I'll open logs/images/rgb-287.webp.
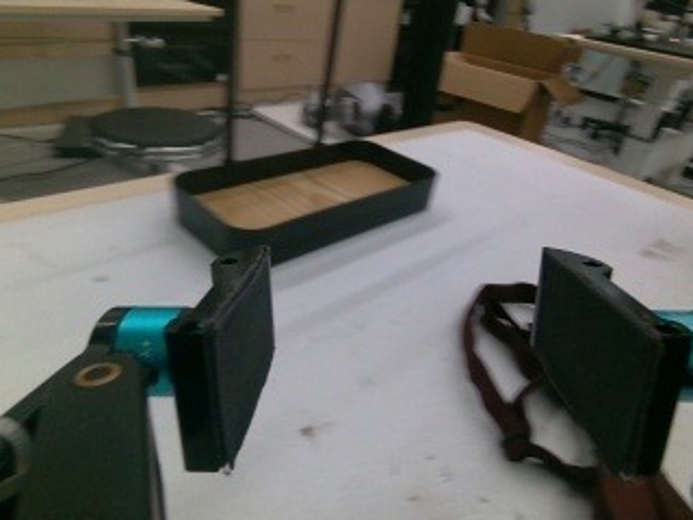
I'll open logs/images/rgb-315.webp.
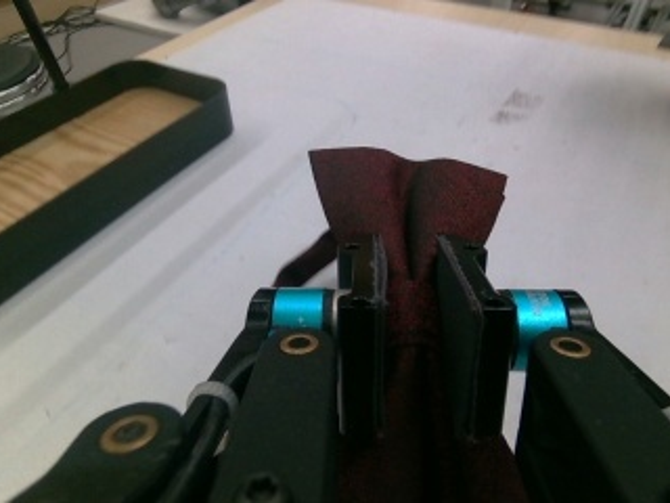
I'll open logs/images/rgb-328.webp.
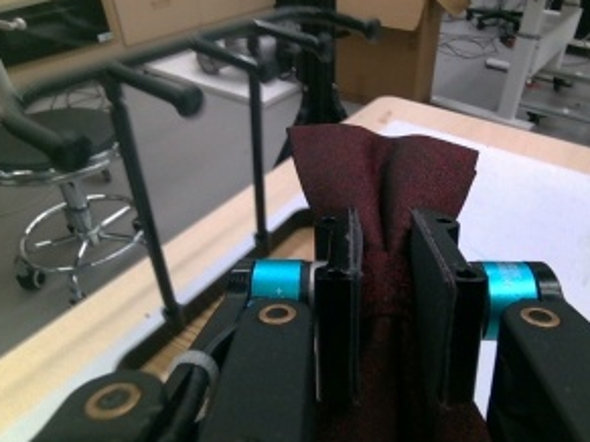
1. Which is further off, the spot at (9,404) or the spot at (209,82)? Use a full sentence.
Between the spot at (9,404) and the spot at (209,82), the more distant from the lens is the spot at (209,82).
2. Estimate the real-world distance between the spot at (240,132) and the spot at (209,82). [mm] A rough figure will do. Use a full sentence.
The actual distance between the spot at (240,132) and the spot at (209,82) is close to 516 mm.
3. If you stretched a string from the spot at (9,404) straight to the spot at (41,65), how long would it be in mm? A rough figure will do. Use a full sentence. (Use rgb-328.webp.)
The spot at (9,404) and the spot at (41,65) sit about 2505 mm from each other.
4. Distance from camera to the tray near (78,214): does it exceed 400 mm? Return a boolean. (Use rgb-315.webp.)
false
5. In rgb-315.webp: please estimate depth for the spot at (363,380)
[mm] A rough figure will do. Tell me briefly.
The depth of the spot at (363,380) is 80 mm.
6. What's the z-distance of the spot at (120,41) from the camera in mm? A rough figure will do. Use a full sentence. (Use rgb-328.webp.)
The distance from the camera to the spot at (120,41) is 2595 mm.
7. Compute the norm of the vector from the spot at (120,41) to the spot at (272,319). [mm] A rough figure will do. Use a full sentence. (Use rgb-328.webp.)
A straight line from the spot at (120,41) to the spot at (272,319) would be 2896 mm long.
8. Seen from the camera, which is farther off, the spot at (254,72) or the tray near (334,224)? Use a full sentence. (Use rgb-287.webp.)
Comparing how far the spot at (254,72) and the tray near (334,224) are from the camera, the farther is the spot at (254,72).
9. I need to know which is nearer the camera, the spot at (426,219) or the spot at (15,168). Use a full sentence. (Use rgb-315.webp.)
Of the spot at (426,219) and the spot at (15,168), the camera is closer to the spot at (426,219).
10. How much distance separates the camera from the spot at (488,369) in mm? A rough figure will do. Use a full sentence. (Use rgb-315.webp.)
The z-distance from the camera to the spot at (488,369) is 76 mm.
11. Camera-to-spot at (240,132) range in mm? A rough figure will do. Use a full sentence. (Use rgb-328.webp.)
In camera coordinates, the spot at (240,132) has a depth of 1991 mm.
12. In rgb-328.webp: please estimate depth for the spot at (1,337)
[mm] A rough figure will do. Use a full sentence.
From the look of it, the spot at (1,337) is 1147 mm from the camera.
